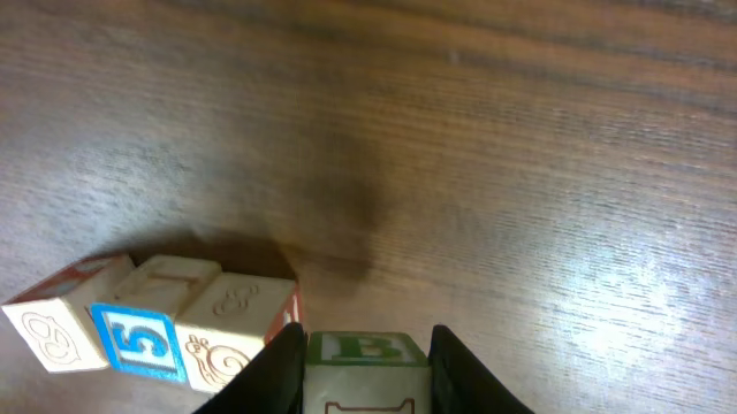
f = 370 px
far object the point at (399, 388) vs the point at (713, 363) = point at (713, 363)
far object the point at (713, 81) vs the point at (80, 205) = point at (80, 205)
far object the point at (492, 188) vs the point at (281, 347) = point at (492, 188)
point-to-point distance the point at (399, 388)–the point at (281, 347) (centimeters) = 2.6
